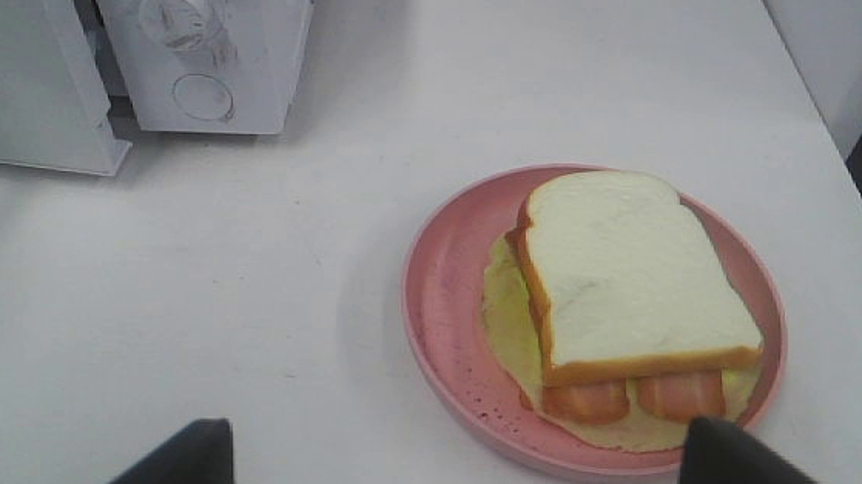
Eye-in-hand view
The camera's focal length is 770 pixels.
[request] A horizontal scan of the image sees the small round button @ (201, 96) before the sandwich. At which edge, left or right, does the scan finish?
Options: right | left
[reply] right
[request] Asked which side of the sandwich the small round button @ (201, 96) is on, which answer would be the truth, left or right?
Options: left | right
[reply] left
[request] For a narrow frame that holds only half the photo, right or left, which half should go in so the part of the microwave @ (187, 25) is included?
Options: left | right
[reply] left
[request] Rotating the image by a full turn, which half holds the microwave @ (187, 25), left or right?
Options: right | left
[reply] left
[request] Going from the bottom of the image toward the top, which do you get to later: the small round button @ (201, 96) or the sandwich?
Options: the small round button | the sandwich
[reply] the small round button
